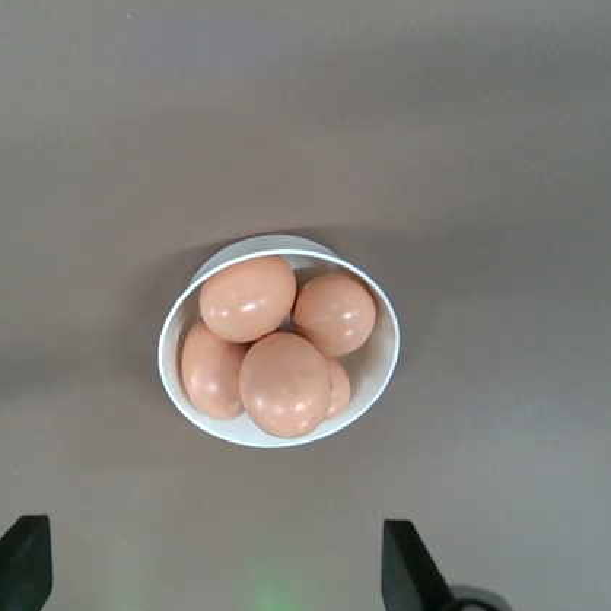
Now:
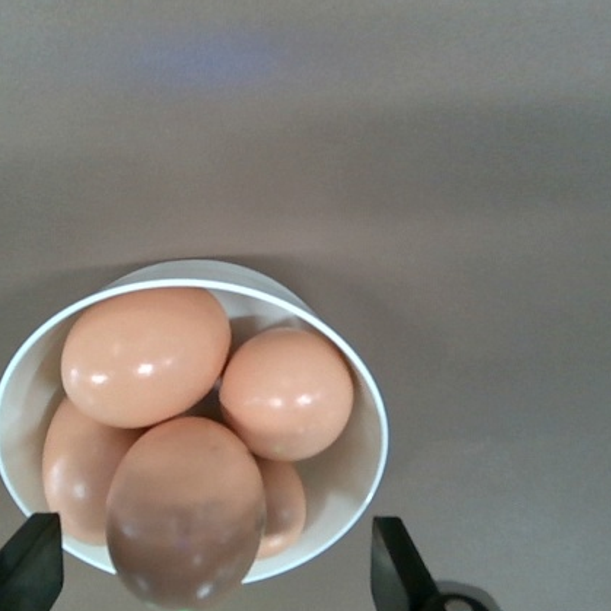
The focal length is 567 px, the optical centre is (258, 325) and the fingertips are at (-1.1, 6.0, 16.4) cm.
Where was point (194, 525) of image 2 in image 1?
[296, 391]
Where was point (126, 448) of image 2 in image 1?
[242, 355]
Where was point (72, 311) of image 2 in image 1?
[204, 278]
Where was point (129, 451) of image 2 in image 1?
[245, 356]
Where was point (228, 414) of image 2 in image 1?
[301, 329]
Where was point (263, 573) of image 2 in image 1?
[324, 433]
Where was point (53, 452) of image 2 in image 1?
[190, 363]
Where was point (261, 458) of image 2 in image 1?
[324, 353]
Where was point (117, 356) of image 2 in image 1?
[233, 302]
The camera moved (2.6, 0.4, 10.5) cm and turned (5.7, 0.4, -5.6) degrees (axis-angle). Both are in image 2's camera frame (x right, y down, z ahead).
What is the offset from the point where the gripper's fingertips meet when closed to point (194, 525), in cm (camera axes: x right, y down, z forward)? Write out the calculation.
In image 1: (296, 391)
Lens distortion: small
Without the rotation = (296, 391) rotated by (-5.7, -0.4, 5.6) degrees = (283, 452)
Shift in x = 283 - 194 = 89 px
Pixels from centre = 283 - 258 = 25 px
Depth = (focal length * move right - pixels from centre * move ahead) / shift = (567 * 2.6 - 25 * 10.5) / 89 = (1474.2 - 262.5) / 89 = 1211.7 / 89 = 13.6 cm
Right of the camera = (x - centre x) * depth / focal length = (194 - 258) * 13.6 / 567 = -1.5 cm
Down from the camera = (y - centre y) * depth / focal length = (525 - 325) * 13.6 / 567 = 4.8 cm
Offset = (right, down, depth) - fingertips = (-1.5, 4.8, 13.6) - (-1.1, 6.0, 16.4) = (-0.4, -1.2, -2.8) cm
Would the fingertips close on that exact spot? maybe
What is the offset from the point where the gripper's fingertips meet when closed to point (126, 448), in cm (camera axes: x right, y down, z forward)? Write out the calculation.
In image 1: (242, 355)
Lens distortion: small
Without the rotation = (242, 355) rotated by (-5.7, -0.4, 5.6) degrees = (232, 410)
Shift in x = 232 - 126 = 106 px
Pixels from centre = 232 - 258 = -26 px
Depth = (focal length * move right - pixels from centre * move ahead) / shift = (567 * 2.6 - (-26) * 10.5) / 106 = (1474.2 - (-273)) / 106 = 1747.2 / 106 = 16.5 cm
Right of the camera = (x - centre x) * depth / focal length = (126 - 258) * 16.5 / 567 = -3.8 cm
Down from the camera = (y - centre y) * depth / focal length = (448 - 325) * 16.5 / 567 = 3.6 cm
Offset = (right, down, depth) - fingertips = (-3.8, 3.6, 16.5) - (-1.1, 6.0, 16.4) = (-2.7, -2.4, 0.1) cm
Would the fingertips close on that exact spot? no
